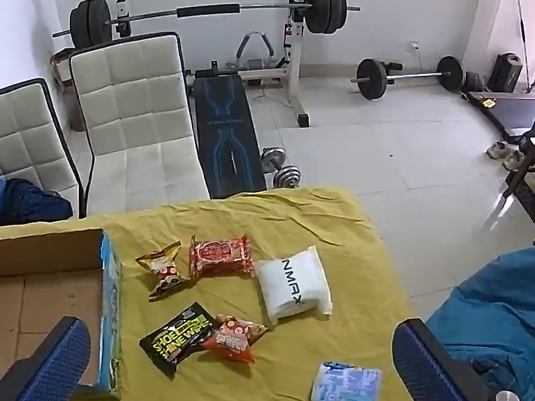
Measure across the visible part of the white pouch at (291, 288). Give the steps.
Actual size ≈ 11.0 cm
Edges: (262, 296), (326, 279)
Size in pixels = sqrt((326 - 262)^2 + (296 - 279)^2) = 66 px
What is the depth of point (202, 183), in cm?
119.5
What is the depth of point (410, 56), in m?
2.390
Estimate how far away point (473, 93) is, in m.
2.332
